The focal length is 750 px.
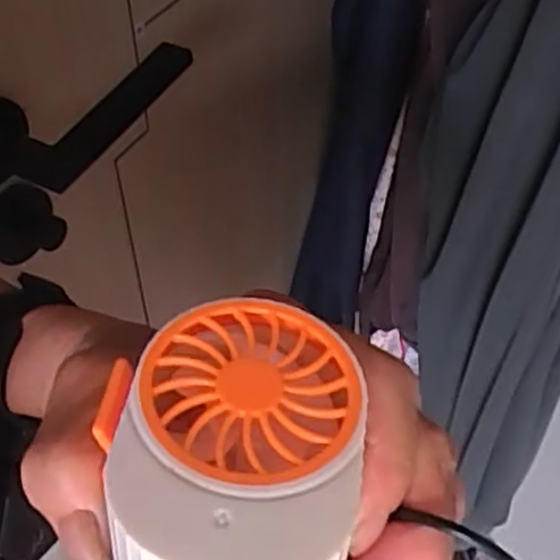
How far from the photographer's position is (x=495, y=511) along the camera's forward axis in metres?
0.68

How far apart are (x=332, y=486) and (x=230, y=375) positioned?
0.03 m

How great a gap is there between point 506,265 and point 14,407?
33.6 centimetres

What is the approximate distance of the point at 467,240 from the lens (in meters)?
0.50

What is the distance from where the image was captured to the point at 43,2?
0.41 metres

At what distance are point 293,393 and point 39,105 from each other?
323mm

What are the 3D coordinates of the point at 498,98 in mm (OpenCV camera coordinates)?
(116, -99, 422)

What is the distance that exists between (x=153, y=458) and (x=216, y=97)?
55.3 centimetres

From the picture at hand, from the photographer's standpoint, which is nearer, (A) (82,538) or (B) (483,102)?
(A) (82,538)

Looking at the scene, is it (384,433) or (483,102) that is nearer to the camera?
(384,433)

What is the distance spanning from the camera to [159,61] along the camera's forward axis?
0.44m

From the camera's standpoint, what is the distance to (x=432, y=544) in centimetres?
17.6

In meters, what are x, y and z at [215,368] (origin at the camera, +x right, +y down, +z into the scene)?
(-0.015, 0.020, 0.169)

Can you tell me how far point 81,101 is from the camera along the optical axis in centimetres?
45.2

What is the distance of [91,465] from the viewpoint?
17.1 cm

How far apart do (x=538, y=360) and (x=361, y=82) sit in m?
0.31

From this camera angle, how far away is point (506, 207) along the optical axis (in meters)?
0.47

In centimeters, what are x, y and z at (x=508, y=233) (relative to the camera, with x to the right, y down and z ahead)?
(13.8, -2.9, 48.4)

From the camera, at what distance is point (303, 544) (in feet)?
0.47

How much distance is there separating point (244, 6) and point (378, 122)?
16.0 centimetres
